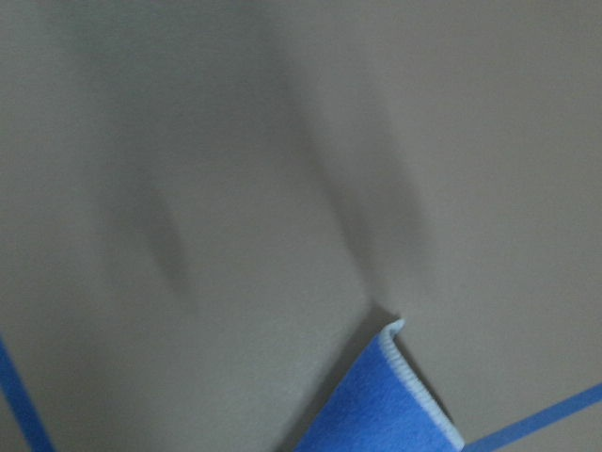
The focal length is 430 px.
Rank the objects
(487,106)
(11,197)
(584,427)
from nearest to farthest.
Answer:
(11,197), (487,106), (584,427)

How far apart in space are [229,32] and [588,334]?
0.811 feet

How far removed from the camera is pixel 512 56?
8.63 inches

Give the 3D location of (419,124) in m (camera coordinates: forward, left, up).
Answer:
(0.217, -0.058, 0.050)

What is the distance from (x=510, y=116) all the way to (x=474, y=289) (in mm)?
91

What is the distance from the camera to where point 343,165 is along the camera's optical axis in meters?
0.215

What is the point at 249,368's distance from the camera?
0.726 ft

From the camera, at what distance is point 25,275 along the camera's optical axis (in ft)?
0.668

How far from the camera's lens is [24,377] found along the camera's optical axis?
0.208m

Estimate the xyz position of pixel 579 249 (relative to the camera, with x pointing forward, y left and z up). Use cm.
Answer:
(23.5, -15.0, -1.3)

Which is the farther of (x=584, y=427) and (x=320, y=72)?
(x=584, y=427)

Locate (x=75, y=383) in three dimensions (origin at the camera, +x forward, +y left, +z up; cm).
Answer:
(21.1, 11.0, -7.7)

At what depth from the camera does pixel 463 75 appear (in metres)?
0.217

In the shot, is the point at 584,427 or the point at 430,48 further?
the point at 584,427

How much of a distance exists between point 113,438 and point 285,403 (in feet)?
0.285

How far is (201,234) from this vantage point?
0.692ft

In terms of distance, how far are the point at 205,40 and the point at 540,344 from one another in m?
0.234

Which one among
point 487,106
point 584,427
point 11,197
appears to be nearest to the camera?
point 11,197

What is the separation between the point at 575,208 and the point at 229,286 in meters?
0.187

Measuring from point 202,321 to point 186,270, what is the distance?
2.7 cm

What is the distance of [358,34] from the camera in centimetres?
20.9

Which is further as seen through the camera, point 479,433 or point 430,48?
point 479,433

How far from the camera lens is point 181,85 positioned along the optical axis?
0.202 metres
